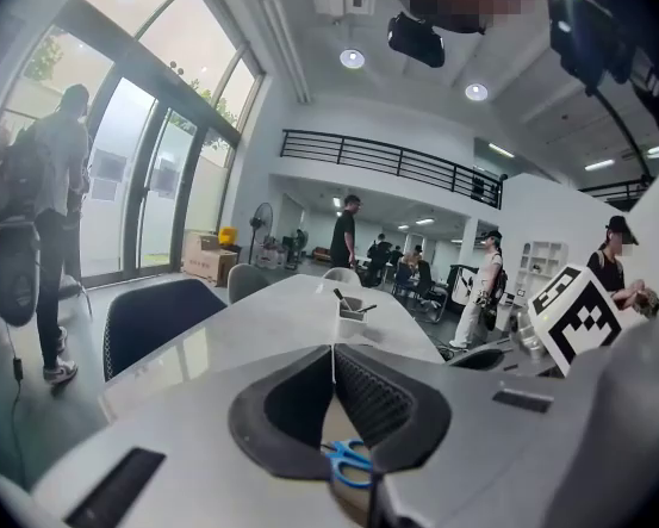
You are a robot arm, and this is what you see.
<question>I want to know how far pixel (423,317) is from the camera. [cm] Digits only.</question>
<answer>273</answer>
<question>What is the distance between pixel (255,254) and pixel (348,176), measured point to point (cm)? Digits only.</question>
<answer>267</answer>
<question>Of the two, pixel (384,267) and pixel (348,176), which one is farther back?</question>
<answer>pixel (348,176)</answer>
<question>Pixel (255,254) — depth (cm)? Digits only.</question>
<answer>380</answer>
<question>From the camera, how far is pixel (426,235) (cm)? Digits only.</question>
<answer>587</answer>
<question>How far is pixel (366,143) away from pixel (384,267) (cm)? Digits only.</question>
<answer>288</answer>
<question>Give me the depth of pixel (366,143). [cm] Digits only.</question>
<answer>359</answer>
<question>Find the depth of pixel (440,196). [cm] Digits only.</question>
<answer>349</answer>
